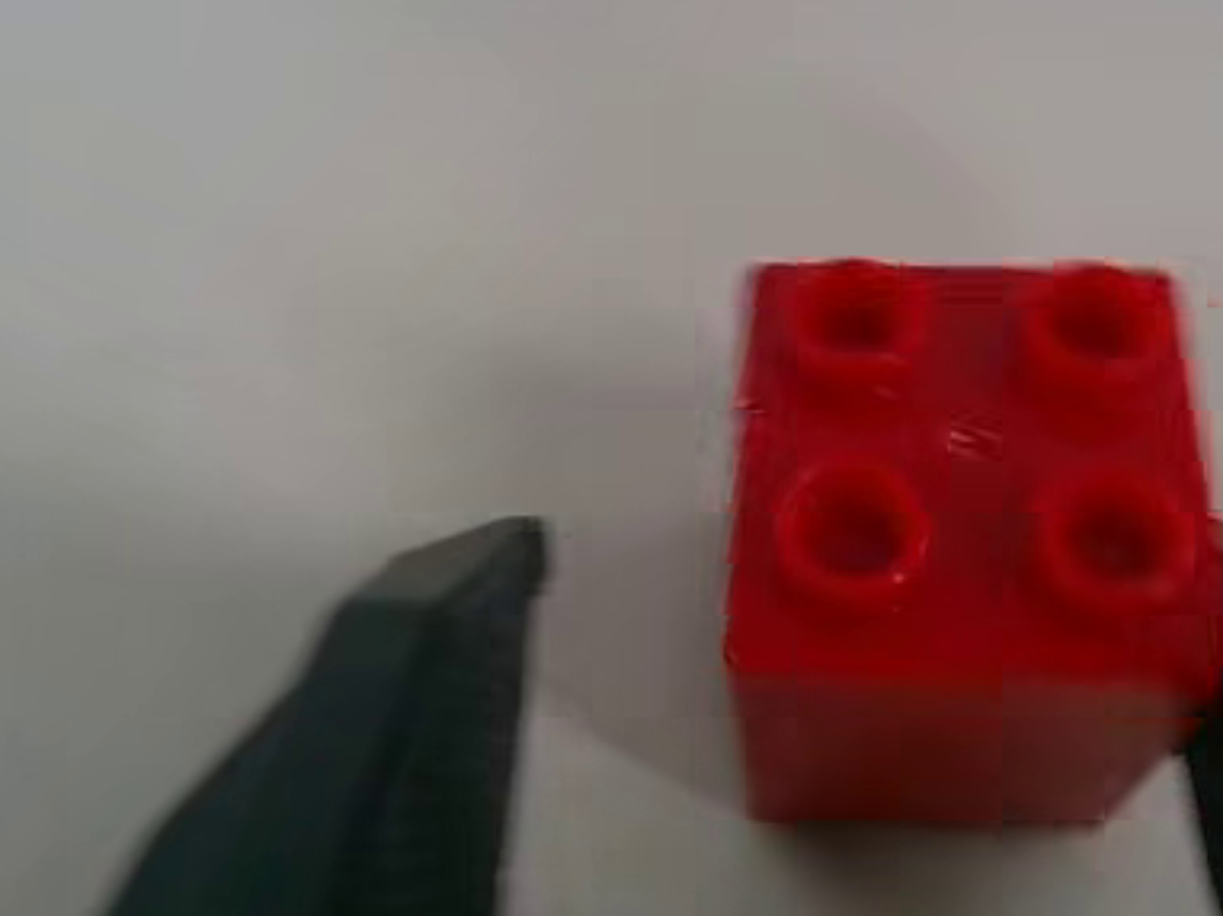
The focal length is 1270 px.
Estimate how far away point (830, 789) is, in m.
0.10
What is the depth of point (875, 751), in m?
0.09
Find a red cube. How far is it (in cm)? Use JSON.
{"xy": [974, 533], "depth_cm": 8.2}
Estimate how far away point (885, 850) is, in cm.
10.5
